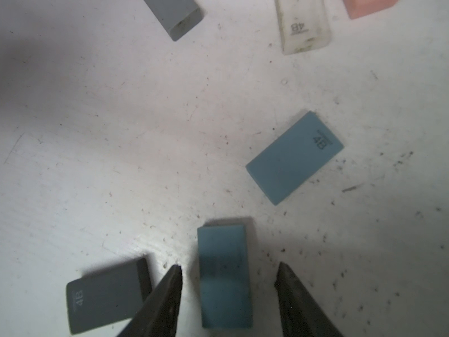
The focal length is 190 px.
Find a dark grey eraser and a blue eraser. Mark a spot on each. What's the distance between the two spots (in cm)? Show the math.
Dark grey eraser: pixel (103, 300), depth ≈ 10.0 cm
Blue eraser: pixel (224, 274), depth ≈ 9.4 cm
Difference across the image ≈ 6.6 cm
Depth difference = 10.0 - 9.4 = 0.6 cm
Total distance = sqrt(difference across the image^2 + depth difference^2) = sqrt(6.6^2 + 0.6^2) = 6.6 cm
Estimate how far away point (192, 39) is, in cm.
12.7
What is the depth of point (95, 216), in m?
0.118
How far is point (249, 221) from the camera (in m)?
0.105
